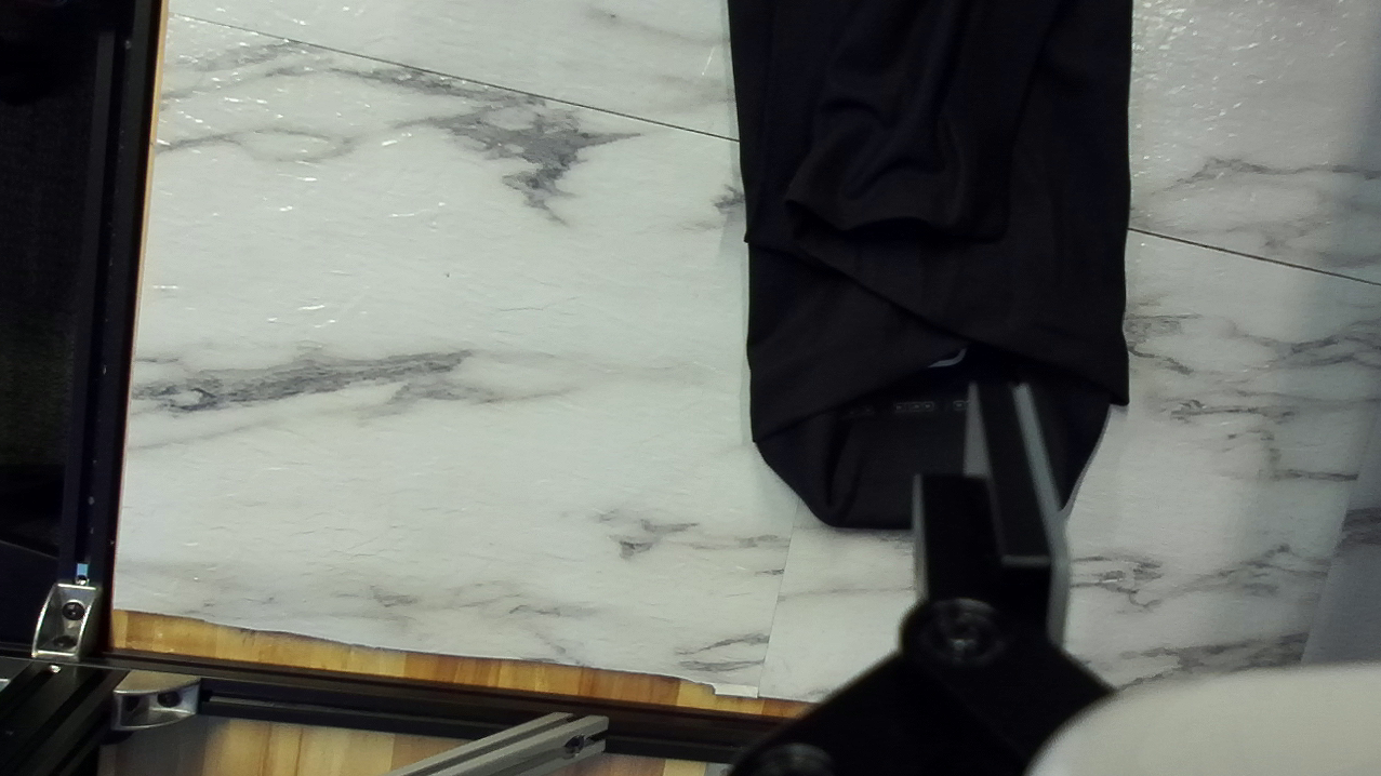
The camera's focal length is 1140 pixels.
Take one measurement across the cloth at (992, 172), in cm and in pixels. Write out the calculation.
Physical size ≈ 18.6 cm
Opposite edges: (743, 172), (1127, 172)
Apparent size = 1127 − 743 = 384 px
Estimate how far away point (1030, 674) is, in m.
0.100
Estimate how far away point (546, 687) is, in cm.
57.8
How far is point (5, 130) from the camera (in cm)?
117.1
